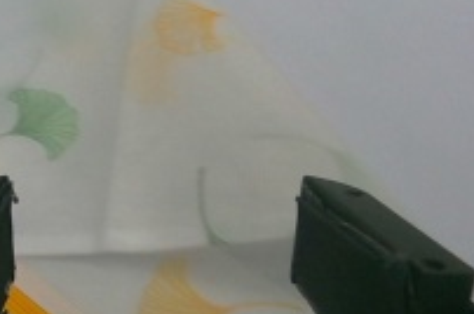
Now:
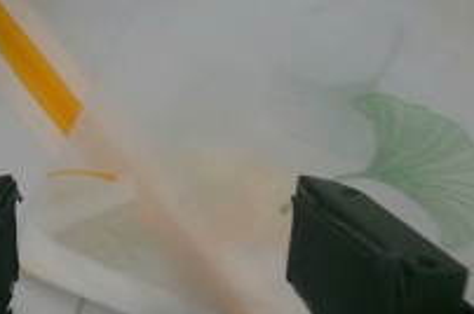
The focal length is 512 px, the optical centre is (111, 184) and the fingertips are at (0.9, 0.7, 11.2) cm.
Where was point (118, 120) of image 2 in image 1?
out of view
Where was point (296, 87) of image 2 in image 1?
out of view
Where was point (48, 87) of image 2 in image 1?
out of view
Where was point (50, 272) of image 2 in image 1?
out of view
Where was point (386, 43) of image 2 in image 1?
[29, 61]
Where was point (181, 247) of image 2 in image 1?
out of view
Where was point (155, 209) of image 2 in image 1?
out of view
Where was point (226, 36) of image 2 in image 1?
out of view
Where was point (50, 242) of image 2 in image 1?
out of view
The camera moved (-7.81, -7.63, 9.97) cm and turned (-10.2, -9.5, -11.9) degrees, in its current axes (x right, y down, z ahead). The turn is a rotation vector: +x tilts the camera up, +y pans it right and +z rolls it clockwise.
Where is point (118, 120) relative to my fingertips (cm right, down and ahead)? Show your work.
In image 1: out of view, so can't triangulate
Depth ≈ 18.4 cm
Right of the camera = (x − centre x) × depth / focal length = (118 − 111) × 18.4 / 512 = 0.3 cm
Down from the camera = (y − centre y) × depth / focal length = (120 − 184) × 18.4 / 512 = -2.3 cm
From the fingertips = (right, down, depth) − fingertips = (0.3, -2.3, 18.4) − (0.9, 0.7, 11.2) = (-0.6, -3.0, 7.2) cm
Between the fingers? no
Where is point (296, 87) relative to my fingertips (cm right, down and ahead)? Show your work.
In image 1: out of view, so can't triangulate
Depth ≈ 18.0 cm
Right of the camera = (x − centre x) × depth / focal length = (296 − 111) × 18.0 / 512 = 6.5 cm
Down from the camera = (y − centre y) × depth / focal length = (87 − 184) × 18.0 / 512 = -3.4 cm
From the fingertips = (right, down, depth) − fingertips = (6.5, -3.4, 18.0) − (0.9, 0.7, 11.2) = (5.6, -4.1, 6.8) cm
Between the fingers? no
